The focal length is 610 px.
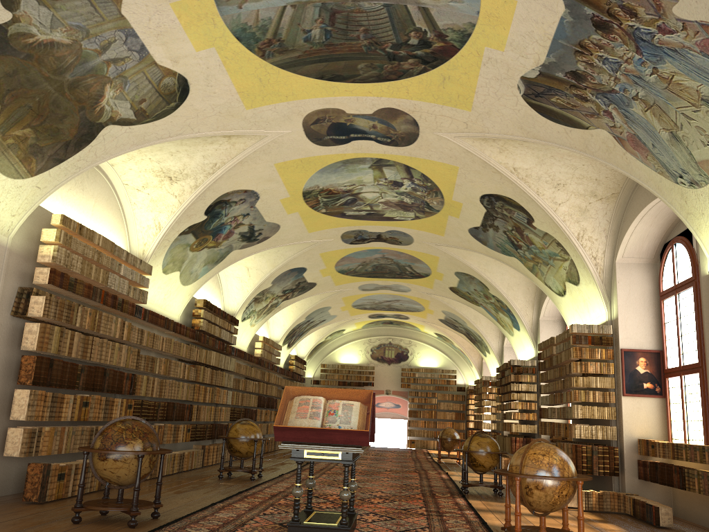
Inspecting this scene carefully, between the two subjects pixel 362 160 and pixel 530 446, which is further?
pixel 362 160

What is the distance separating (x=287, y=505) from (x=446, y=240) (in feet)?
35.0

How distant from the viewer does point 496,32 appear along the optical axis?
8.96 metres

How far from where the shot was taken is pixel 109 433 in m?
8.53

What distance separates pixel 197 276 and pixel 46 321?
6925 mm

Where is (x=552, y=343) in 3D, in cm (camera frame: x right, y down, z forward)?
(493, 164, 1530)

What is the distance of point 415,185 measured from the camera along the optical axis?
51.0 ft

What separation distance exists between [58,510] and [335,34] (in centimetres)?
844

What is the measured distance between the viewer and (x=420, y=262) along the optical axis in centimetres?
2286

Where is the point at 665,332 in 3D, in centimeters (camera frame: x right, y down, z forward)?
(657, 115, 1298)

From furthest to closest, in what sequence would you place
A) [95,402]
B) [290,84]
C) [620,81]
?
[95,402]
[290,84]
[620,81]

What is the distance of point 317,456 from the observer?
8103 millimetres

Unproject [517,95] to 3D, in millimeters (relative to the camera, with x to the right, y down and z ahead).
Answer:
(2717, -3049, 10231)

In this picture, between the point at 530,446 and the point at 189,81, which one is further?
the point at 189,81

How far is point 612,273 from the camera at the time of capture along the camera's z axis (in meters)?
13.8

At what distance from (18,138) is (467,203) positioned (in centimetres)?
1020

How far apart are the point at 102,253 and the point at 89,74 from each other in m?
4.01

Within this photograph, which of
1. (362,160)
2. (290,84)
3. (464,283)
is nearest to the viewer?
(290,84)

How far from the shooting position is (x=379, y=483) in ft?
50.0

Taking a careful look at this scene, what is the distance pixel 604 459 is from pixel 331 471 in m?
8.22

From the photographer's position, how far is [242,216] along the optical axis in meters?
16.3

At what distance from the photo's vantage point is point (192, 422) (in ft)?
63.7

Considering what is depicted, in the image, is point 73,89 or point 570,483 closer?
point 570,483
